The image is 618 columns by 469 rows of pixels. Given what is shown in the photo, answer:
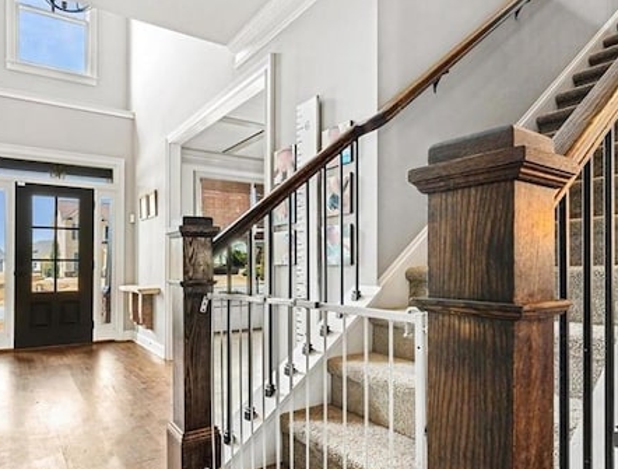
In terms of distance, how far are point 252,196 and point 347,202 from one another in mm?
4474

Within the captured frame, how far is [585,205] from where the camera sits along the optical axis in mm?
919

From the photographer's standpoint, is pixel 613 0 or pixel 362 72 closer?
pixel 362 72

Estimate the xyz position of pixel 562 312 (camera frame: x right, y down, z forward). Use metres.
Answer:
(0.37, 0.12, 0.71)

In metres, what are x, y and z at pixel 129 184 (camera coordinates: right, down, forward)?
(-2.32, -0.64, 6.20)

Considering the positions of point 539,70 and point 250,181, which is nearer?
point 539,70

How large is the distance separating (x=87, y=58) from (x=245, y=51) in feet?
12.5

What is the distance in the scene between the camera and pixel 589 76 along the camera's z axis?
3.07m

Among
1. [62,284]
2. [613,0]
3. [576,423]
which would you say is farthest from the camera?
[62,284]

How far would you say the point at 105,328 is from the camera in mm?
5900

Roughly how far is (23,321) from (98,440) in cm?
350

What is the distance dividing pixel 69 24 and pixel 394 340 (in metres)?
6.27

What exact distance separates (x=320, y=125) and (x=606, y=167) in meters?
1.85

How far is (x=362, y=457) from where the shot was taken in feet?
4.86

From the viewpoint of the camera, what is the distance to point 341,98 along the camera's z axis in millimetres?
2612

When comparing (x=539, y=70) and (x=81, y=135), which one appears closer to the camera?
(x=539, y=70)

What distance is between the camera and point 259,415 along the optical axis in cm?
186

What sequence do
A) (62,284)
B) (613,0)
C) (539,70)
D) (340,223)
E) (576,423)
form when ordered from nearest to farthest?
(576,423) → (340,223) → (539,70) → (613,0) → (62,284)

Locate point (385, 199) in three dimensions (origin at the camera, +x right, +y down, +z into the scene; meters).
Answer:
(0.37, -0.16, 2.36)

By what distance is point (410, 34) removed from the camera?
249cm

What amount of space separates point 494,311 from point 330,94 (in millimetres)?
2222

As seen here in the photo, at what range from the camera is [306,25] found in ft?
9.50

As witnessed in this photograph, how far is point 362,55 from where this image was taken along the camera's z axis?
2.48m
